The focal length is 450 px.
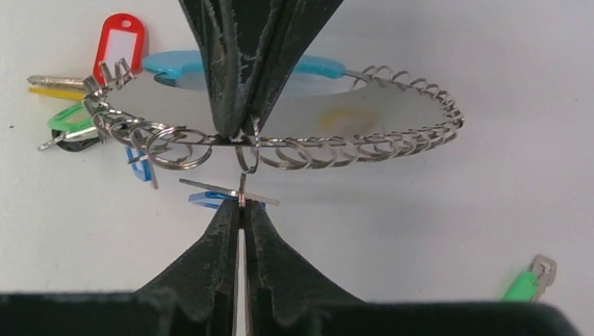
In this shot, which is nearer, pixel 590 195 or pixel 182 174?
pixel 182 174

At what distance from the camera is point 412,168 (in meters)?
0.310

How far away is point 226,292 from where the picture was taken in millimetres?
78

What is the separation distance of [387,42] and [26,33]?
0.714 feet

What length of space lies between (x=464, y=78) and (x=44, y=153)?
10.87 inches

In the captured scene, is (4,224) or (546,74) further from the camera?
(546,74)

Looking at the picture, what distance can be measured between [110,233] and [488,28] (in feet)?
0.961

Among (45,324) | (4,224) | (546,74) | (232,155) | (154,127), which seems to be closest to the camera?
(45,324)

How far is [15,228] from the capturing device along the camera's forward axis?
0.213 meters

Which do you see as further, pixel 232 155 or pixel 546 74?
pixel 546 74

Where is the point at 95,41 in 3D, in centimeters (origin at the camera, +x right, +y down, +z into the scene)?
(-10.9, -6.8, 22.8)

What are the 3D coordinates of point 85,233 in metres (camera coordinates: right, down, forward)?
(-0.112, 0.035, 0.226)

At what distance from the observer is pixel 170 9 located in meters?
0.244

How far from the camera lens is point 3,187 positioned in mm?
210

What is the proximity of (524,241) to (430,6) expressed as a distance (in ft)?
0.605

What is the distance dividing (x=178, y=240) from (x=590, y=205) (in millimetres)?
322

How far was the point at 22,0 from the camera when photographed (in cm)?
21.3

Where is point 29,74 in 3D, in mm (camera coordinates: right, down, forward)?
(-138, -48, 215)

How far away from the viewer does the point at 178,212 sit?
0.807ft

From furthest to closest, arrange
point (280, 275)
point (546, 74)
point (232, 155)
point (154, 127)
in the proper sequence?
point (546, 74), point (232, 155), point (154, 127), point (280, 275)

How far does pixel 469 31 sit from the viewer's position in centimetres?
33.0

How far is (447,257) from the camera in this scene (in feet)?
1.053

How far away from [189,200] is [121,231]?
0.133ft
